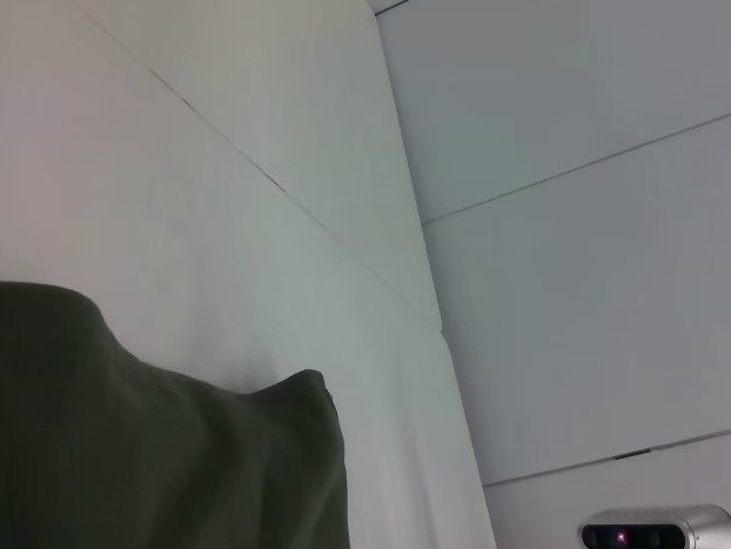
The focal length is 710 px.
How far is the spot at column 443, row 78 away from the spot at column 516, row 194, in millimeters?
Approx. 234 millimeters

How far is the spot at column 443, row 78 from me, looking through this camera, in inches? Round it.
Approx. 44 inches

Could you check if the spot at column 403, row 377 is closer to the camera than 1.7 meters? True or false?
True

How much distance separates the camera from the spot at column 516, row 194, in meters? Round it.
Approx. 1.00 meters

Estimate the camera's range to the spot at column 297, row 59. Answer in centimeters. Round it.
Approx. 72 centimeters

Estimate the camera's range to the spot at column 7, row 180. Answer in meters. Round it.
Approx. 0.29 meters

